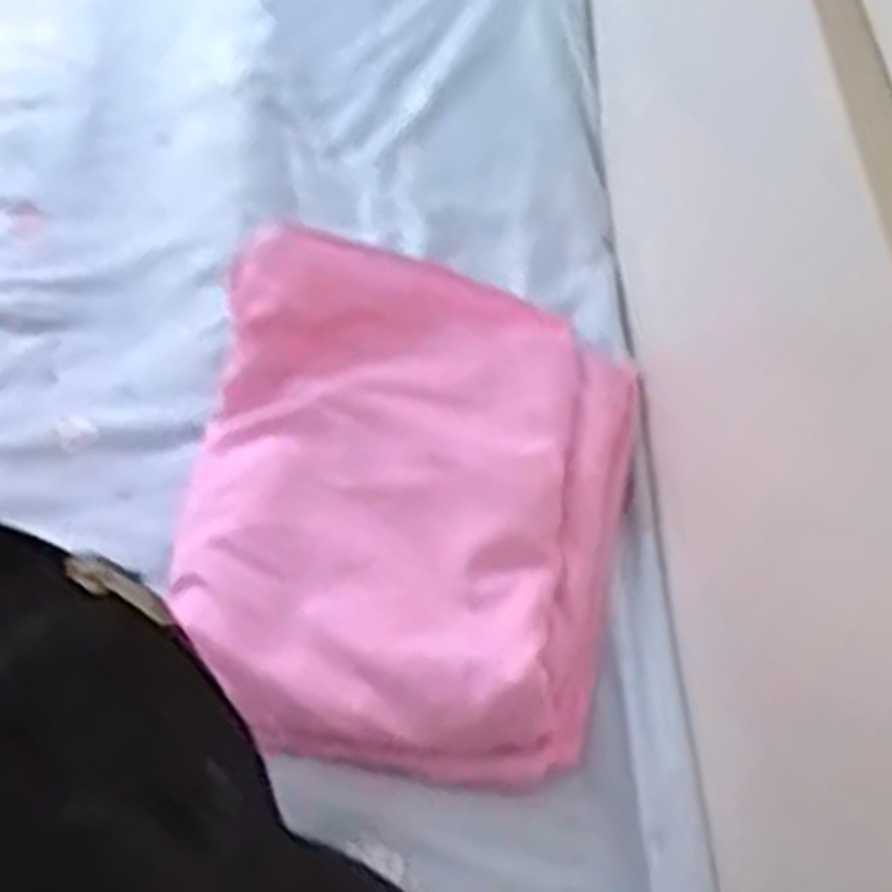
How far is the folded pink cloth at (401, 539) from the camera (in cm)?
100.8
